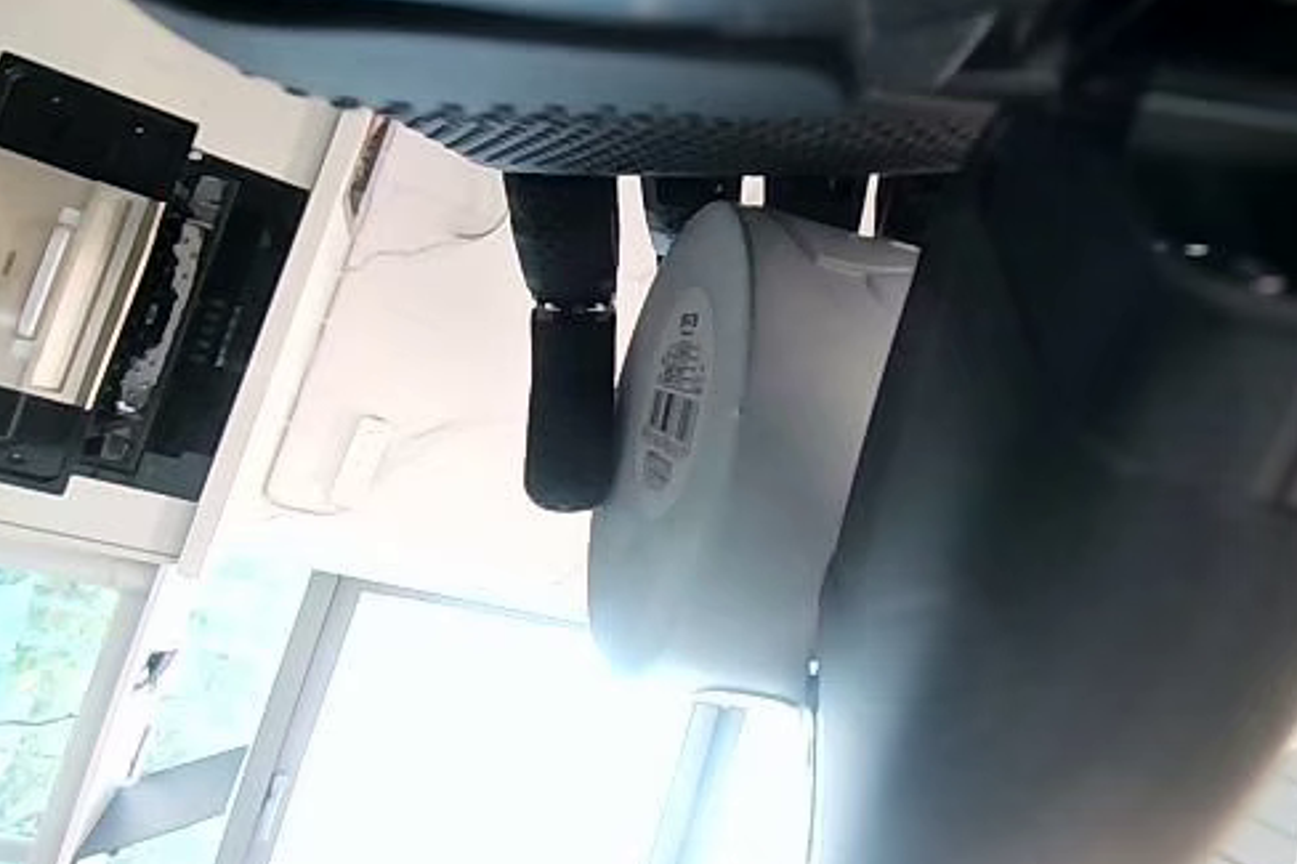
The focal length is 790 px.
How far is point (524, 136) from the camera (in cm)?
7.8
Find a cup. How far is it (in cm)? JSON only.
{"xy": [737, 485], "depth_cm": 9.2}
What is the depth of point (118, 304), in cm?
100.2
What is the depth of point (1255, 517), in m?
0.044
